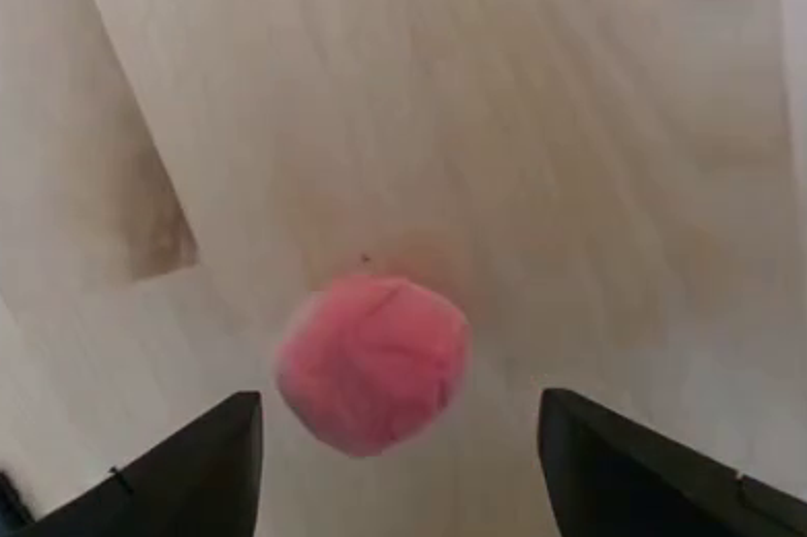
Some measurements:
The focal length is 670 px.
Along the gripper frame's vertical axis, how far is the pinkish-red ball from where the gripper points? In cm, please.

A correction of 1.3 centimetres up.

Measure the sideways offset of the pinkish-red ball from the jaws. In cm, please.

Estimate: 0.4 centimetres left.

